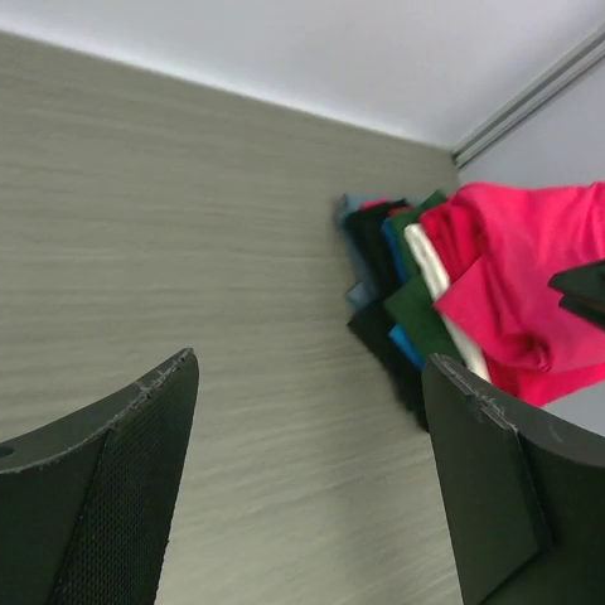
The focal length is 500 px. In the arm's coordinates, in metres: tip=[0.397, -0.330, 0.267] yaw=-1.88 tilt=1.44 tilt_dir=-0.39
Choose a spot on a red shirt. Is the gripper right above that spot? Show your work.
Red shirt: at (527, 290)
Spot straight below the gripper: (114, 492)
Offset right in the picture ≈ 0.280 m
Offset up in the picture ≈ 0.173 m
Picture right, in the arm's axes = (cos(yaw), sin(yaw)) = (cos(-1.88), sin(-1.88)) = (-0.304, -0.953)
Picture up, in the arm's axes = (-sin(yaw), cos(yaw)) = (0.953, -0.304)
Move = offset right × picture right + offset up × picture up = 0.280 × (-0.304, -0.953) + 0.173 × (0.953, -0.304) = (0.080, -0.319) m
New position = tip + move = (0.397, -0.330) + (0.080, -0.319) = (0.477, -0.649) m
Length of the move = √(0.080² + (-0.319)²) = 0.329 m
Lined up (within 0.02 m)? 0.329 ≥ 0.02, so no
